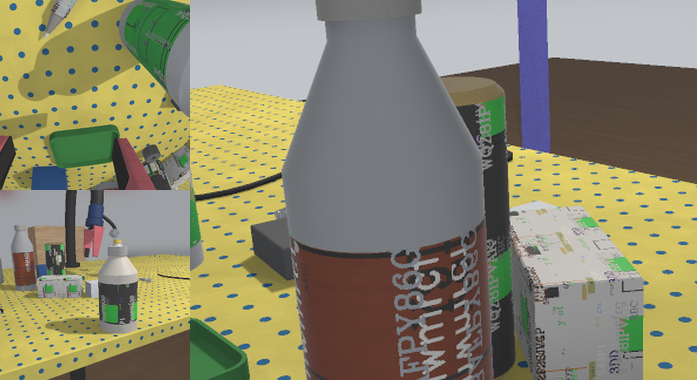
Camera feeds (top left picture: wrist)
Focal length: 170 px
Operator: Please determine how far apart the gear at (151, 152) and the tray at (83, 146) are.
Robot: 11.1 cm
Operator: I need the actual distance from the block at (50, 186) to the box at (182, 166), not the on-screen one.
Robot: 23.8 cm
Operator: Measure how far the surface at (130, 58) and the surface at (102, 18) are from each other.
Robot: 4.9 cm
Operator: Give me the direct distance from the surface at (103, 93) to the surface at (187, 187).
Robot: 56.9 cm
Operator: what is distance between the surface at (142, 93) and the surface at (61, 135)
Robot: 10.9 cm
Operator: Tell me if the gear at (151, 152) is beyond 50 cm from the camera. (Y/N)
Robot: N
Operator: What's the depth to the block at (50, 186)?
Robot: 21.6 cm
